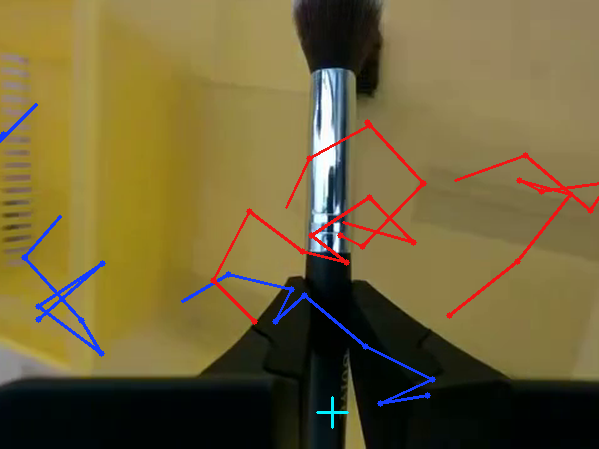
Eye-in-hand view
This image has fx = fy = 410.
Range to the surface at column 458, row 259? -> 16.1 centimeters
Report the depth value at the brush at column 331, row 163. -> 9.7 centimeters
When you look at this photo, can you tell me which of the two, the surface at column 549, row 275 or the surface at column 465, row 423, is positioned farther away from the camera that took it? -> the surface at column 549, row 275
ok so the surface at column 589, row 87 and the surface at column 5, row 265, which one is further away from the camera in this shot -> the surface at column 5, row 265
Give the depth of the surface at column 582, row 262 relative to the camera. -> 14.6 centimeters
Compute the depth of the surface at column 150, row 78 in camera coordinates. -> 17.8 centimeters
